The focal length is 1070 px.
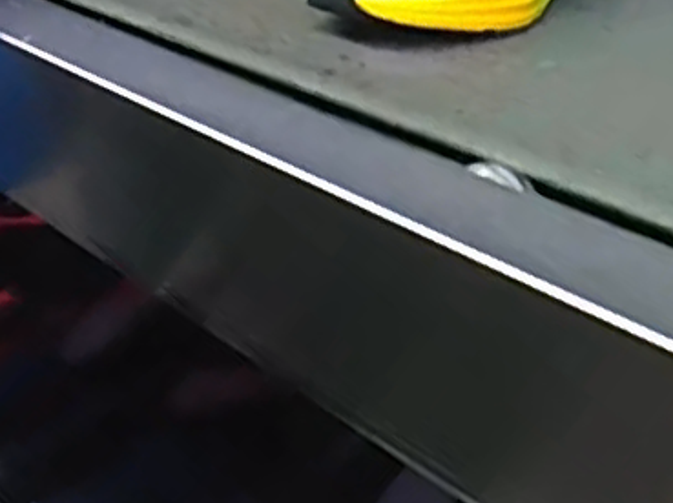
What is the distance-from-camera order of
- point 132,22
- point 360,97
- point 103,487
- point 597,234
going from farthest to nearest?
1. point 103,487
2. point 132,22
3. point 360,97
4. point 597,234

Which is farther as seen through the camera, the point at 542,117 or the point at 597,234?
the point at 542,117

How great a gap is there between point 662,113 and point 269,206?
1.103ft

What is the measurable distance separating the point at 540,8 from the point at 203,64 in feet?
0.502

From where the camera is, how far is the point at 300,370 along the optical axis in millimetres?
707

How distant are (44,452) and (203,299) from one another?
12.63 inches

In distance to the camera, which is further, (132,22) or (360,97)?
(132,22)

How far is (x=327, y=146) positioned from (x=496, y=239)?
7.8cm

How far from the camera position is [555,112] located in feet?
1.321

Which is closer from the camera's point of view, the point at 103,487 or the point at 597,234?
the point at 597,234

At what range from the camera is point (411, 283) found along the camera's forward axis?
27.34 inches

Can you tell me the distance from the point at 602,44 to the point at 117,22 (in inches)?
8.70

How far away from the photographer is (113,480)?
88.1 cm

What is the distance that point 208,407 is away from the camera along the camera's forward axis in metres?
0.891

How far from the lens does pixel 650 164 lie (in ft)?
1.206

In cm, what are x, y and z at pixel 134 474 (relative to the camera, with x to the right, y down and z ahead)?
(-16.6, 18.2, 87.9)

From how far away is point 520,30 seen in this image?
47.4 centimetres

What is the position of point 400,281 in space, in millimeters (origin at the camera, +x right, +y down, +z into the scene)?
(41, 19, 696)

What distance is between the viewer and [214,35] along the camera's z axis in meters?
0.484

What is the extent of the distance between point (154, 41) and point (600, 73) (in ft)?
0.639

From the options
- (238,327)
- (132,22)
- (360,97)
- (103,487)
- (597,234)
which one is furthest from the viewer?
(103,487)

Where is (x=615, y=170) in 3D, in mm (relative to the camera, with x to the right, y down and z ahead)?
(93, -27, 364)

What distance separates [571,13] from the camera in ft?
1.633
